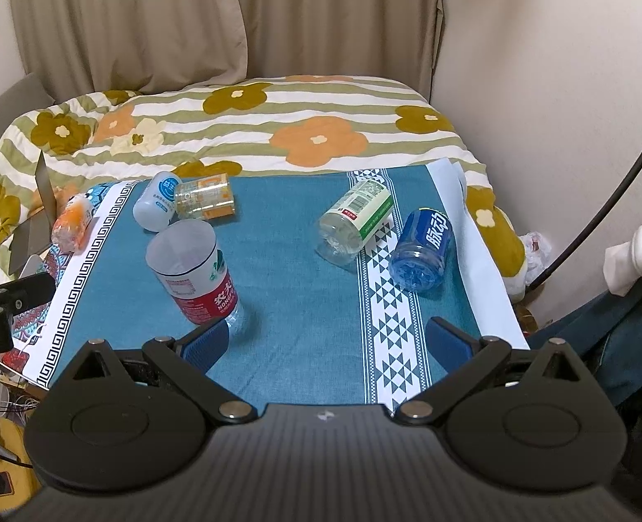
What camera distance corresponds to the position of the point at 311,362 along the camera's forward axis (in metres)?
0.308

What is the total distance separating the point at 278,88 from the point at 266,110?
0.167 metres

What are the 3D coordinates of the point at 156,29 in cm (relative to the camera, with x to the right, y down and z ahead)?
(-77.7, -106.7, 97.9)

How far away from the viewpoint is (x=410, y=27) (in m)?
1.112

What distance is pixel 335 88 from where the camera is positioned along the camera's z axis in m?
1.086

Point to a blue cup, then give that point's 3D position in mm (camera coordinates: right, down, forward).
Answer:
(421, 251), at (108, -10, 320)

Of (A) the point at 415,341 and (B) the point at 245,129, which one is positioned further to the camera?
(B) the point at 245,129

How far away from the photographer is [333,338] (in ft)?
1.066

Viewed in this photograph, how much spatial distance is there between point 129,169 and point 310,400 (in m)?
0.921

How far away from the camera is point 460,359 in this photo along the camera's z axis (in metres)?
0.099

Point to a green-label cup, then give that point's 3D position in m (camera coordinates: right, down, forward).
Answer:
[357, 220], at (0.042, -0.046, 0.350)

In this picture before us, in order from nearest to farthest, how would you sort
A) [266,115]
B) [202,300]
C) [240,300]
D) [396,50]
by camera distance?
[202,300] → [240,300] → [266,115] → [396,50]

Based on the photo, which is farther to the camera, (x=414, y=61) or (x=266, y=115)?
(x=414, y=61)

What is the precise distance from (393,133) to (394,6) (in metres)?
0.790

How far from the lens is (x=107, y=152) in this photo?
0.886 meters

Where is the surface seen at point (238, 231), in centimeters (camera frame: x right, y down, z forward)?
(-11.4, -4.1, 41.6)

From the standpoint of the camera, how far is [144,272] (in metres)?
0.372

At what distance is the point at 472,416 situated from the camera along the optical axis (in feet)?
0.167

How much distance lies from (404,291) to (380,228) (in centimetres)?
10.3
